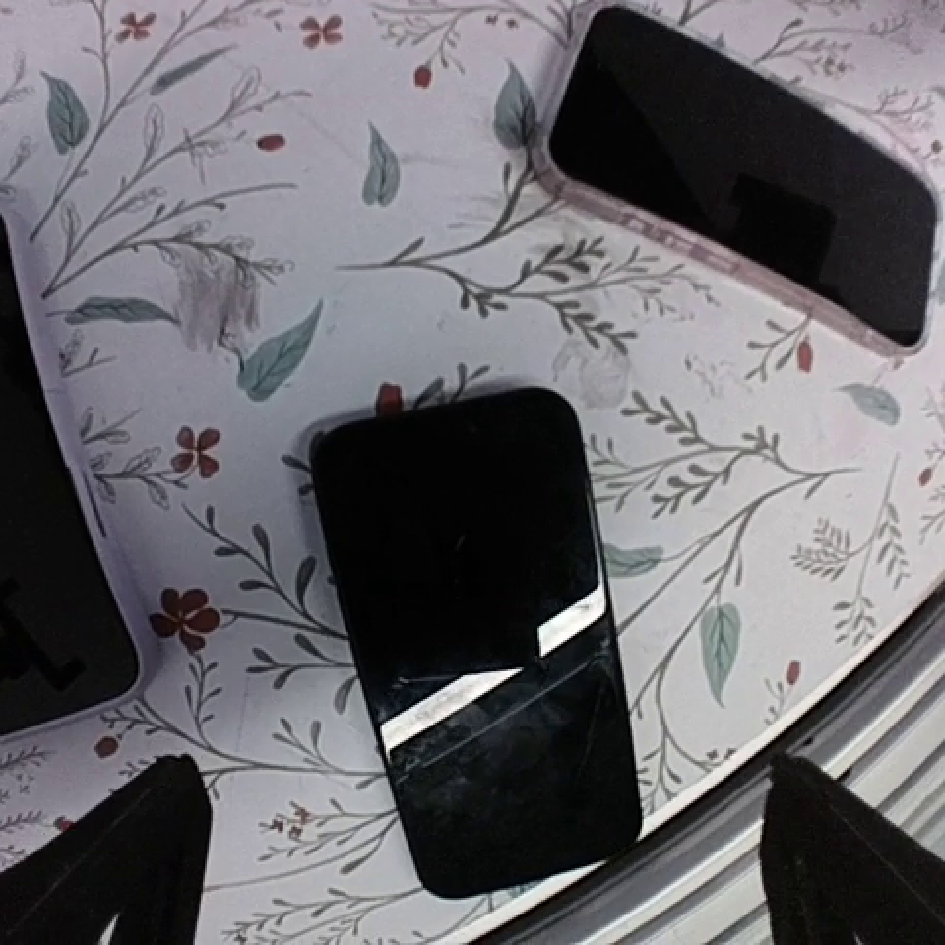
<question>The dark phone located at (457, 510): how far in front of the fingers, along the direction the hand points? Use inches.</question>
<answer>3.5 in</answer>
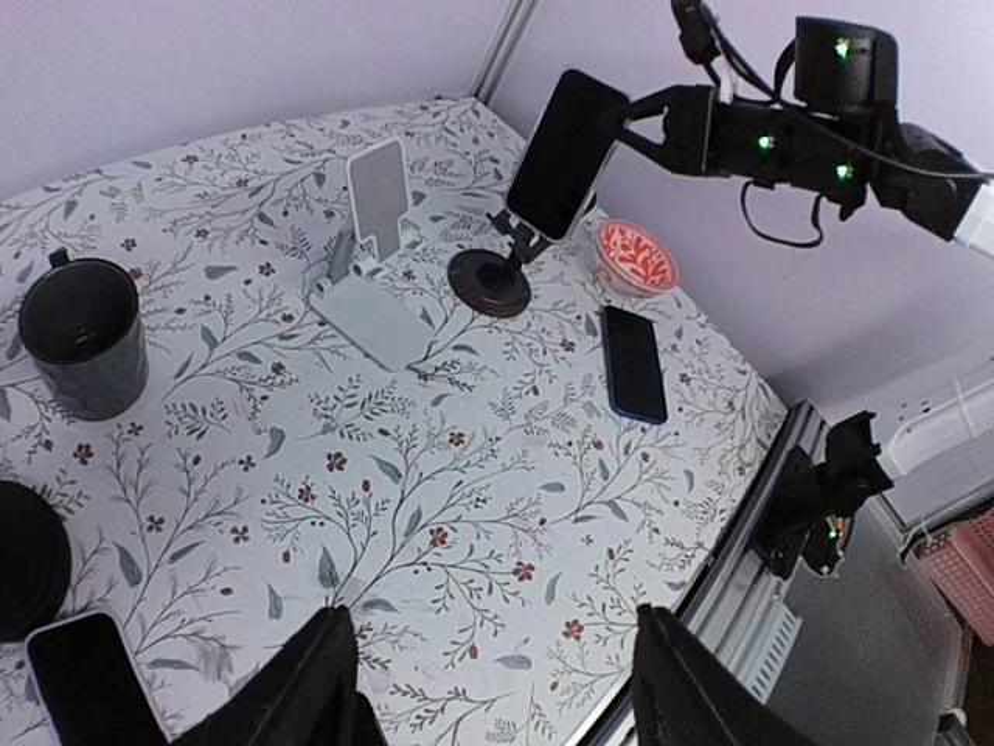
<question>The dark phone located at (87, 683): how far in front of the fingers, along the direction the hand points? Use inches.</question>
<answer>1.9 in</answer>
